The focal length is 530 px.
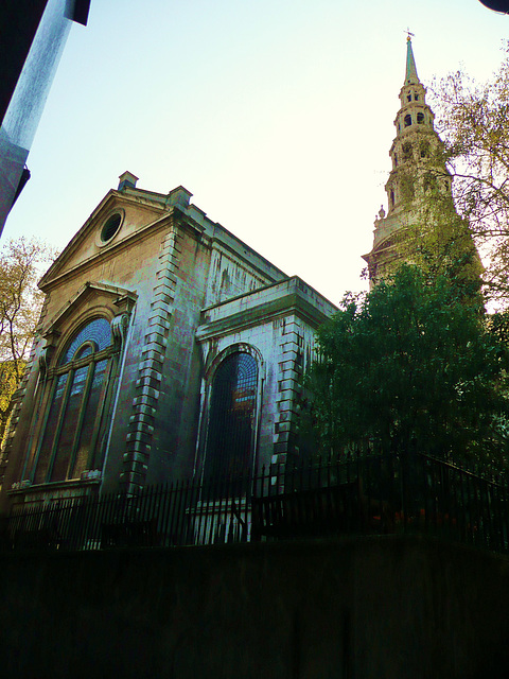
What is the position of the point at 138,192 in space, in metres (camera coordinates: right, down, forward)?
(-4.79, -6.06, 21.80)

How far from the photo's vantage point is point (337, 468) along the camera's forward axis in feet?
22.2

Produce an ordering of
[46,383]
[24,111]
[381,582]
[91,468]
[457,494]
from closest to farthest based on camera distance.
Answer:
1. [24,111]
2. [381,582]
3. [457,494]
4. [91,468]
5. [46,383]

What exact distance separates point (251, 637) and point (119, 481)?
10.0 meters

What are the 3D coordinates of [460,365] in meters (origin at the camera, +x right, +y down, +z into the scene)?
(4.38, 0.55, 11.23)

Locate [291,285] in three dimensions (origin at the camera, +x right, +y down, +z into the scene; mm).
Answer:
(1123, -1644, 16219)

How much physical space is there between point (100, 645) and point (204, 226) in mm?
15215

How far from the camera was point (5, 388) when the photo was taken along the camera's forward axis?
28812 millimetres

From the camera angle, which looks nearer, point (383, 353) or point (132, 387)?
point (383, 353)

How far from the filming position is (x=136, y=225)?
21.3m

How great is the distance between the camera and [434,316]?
469 inches

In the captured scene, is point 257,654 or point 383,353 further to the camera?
point 383,353

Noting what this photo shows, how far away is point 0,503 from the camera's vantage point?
20.1m

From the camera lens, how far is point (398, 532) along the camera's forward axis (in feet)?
18.8

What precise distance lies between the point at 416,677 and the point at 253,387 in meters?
11.1

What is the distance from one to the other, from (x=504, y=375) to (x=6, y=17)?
14224 mm

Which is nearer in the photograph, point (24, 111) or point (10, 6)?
point (10, 6)

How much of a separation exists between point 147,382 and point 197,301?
159 inches

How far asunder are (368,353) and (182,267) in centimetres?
910

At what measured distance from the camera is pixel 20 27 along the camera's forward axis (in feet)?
11.1

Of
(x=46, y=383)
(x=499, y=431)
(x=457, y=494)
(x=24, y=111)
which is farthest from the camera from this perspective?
(x=46, y=383)

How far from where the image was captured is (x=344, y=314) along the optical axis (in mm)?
13203

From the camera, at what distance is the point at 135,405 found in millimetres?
16344
